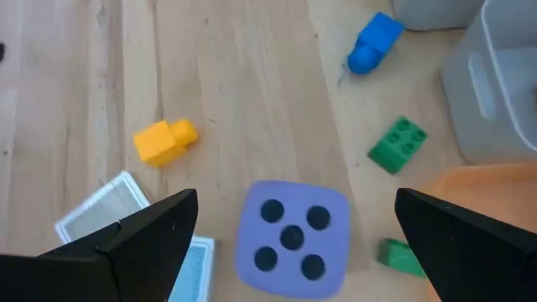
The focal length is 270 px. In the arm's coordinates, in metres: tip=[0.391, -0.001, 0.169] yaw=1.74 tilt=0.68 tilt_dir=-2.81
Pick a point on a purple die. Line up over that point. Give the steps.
Purple die: pixel (291, 252)
Going straight down, the gripper lands at: (300, 216)
Error right in the image ≈ -0.007 m
Error up in the image ≈ -0.023 m
Image right, in the arm's axes = (cos(yaw), sin(yaw)) = (cos(1.74), sin(1.74)) = (-0.168, 0.986)
Image up, in the arm's axes = (-sin(yaw), cos(yaw)) = (-0.986, -0.168)
Move = error right × image right + error up × image up = -0.007 × (-0.168, 0.986) + (-0.023) × (-0.986, -0.168) = (0.024, -0.003) m
Target = tip + move = (0.391, -0.001) + (0.024, -0.003) = (0.415, -0.004) m
Distance to move = √(0.024² + (-0.003)²) = 0.024 m
Lined up before the move (within 0.02 m)? 0.024 ≥ 0.02, so no
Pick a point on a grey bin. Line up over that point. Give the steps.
Grey bin: pixel (489, 70)
Going straight down, the gripper lands at: (300, 216)
Error right in the image ≈ 0.150 m
Error up in the image ≈ 0.109 m
Image right, in the arm's axes = (cos(yaw), sin(yaw)) = (cos(1.74), sin(1.74)) = (-0.168, 0.986)
Image up, in the arm's axes = (-sin(yaw), cos(yaw)) = (-0.986, -0.168)
Move = error right × image right + error up × image up = 0.150 × (-0.168, 0.986) + 0.109 × (-0.986, -0.168) = (-0.133, 0.130) m
Target = tip + move = (0.391, -0.001) + (-0.133, 0.130) = (0.258, 0.129) m
Distance to move = √((-0.133)² + 0.130²) = 0.186 m
Lined up before the move (within 0.02 m)? 0.186 ≥ 0.02, so no
